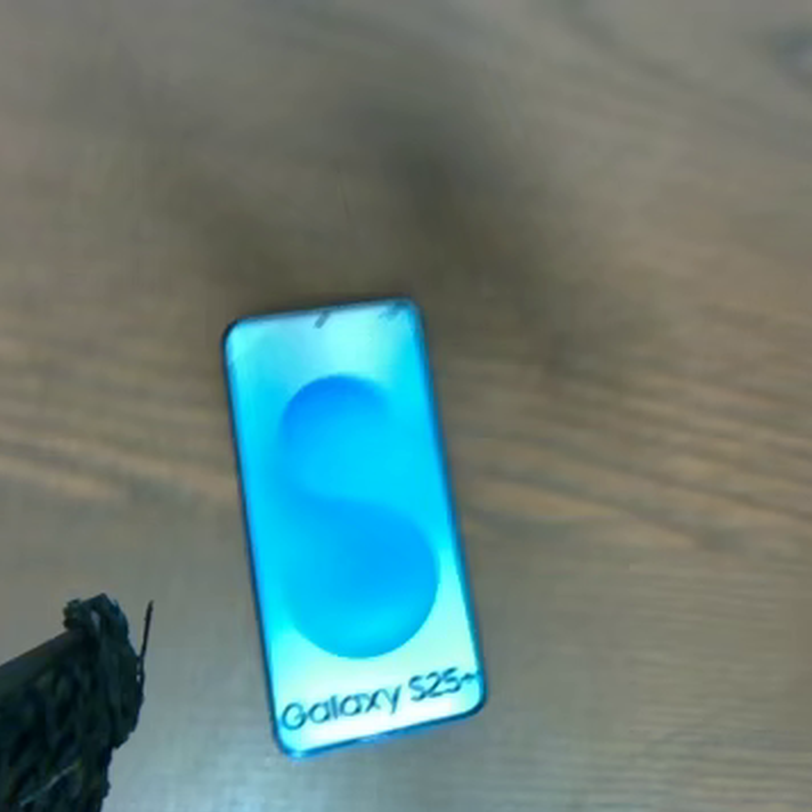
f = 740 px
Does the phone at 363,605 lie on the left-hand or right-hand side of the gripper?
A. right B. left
B.

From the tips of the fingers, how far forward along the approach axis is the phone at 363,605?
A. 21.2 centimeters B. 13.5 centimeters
B.

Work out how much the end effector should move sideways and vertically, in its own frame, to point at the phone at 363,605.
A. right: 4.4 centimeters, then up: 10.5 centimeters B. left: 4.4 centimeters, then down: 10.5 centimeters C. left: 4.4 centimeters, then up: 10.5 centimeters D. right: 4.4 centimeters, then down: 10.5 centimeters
B.

